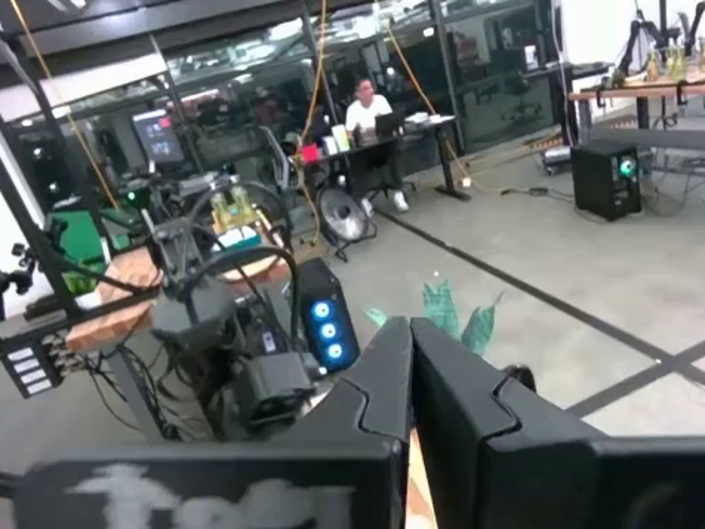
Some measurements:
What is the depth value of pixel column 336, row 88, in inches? I'd estimate 187.5in.
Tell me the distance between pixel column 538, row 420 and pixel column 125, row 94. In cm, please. 551.0cm
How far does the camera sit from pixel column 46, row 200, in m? Estimated at 4.437m.
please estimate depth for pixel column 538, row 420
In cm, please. 6.2cm.
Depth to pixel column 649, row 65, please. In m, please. 2.932m from the camera.
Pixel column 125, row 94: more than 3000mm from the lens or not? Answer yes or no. Yes
